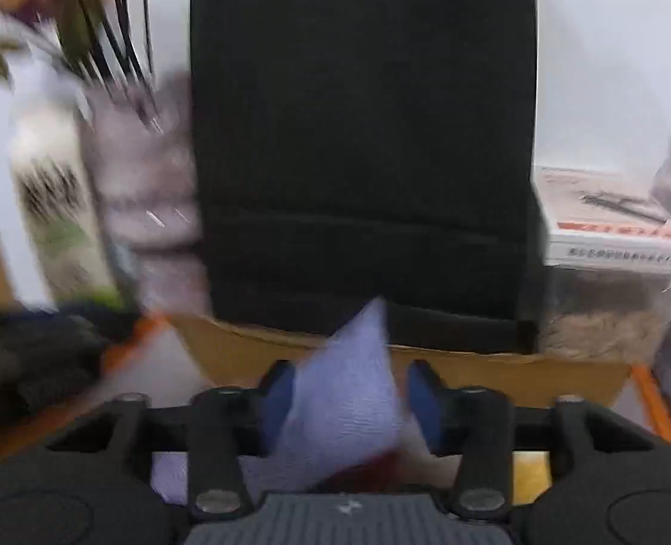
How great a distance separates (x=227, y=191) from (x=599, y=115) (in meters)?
0.310

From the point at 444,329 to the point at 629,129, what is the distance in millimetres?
234

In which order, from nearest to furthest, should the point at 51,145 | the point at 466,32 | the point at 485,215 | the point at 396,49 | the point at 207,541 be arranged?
the point at 207,541
the point at 466,32
the point at 396,49
the point at 485,215
the point at 51,145

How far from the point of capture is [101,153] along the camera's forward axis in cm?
33.2

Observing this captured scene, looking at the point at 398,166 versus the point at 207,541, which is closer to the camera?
the point at 207,541

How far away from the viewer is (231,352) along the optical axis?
29.6 cm

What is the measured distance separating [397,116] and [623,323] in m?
0.210

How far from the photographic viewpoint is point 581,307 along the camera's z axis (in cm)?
27.0

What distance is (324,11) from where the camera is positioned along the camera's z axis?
25.0 cm

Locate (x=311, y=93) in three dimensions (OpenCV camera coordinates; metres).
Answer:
(-0.017, -0.117, 0.277)

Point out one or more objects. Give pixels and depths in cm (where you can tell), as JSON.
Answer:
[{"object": "lilac pouch", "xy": [345, 400]}, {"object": "black paper bag", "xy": [366, 118], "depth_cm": 27.1}, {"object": "cardboard box", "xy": [474, 370], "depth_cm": 24.9}]

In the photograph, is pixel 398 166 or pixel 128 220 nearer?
pixel 398 166

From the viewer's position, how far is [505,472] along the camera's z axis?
6.2 cm

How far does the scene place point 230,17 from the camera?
0.272m

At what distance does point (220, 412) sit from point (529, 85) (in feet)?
0.768

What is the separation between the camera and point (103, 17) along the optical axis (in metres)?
0.285

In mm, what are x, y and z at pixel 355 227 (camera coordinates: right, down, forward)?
(14, -31, 306)

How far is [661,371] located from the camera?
28.0 centimetres
